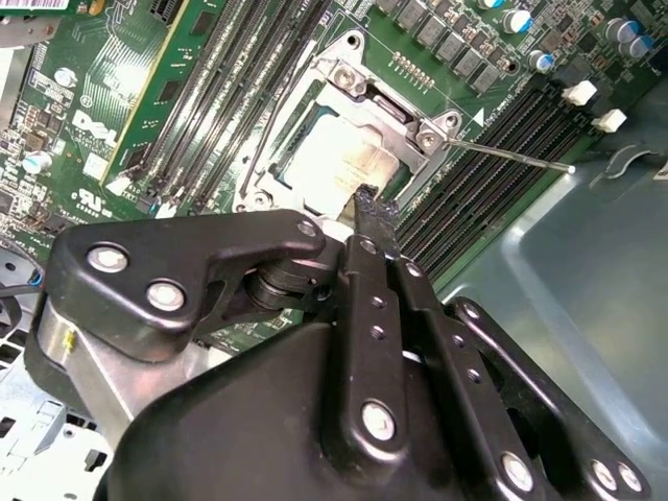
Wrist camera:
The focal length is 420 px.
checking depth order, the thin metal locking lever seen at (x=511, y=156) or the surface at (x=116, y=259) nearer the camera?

The surface at (x=116, y=259).

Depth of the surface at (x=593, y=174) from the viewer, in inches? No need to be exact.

8 in.

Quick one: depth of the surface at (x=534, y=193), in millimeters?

206 mm.

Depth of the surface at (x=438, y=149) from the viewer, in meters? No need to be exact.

0.19 m.

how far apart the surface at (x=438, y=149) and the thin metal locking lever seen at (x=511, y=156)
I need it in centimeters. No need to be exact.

3 cm.

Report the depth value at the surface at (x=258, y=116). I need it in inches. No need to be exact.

7 in.

